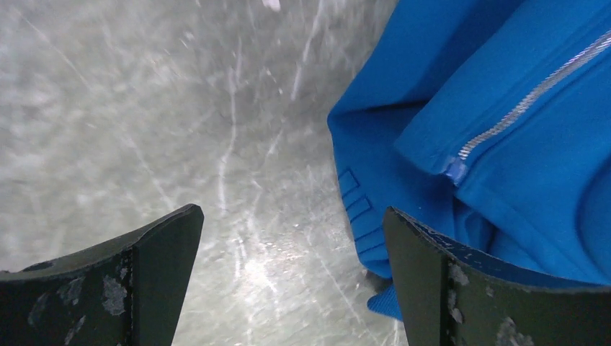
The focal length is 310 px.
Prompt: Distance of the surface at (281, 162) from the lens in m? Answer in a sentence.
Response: It's roughly 0.240 metres from the lens.

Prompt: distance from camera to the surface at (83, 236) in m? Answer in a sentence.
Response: It's roughly 0.242 metres from the lens.

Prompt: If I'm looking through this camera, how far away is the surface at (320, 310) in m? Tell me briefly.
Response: Somewhere near 0.266 metres.

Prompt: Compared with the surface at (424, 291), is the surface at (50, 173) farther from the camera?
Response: yep

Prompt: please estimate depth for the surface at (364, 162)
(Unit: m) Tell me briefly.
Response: About 0.203 metres from the camera.

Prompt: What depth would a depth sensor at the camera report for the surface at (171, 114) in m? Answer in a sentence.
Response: I'd estimate 0.229 metres.

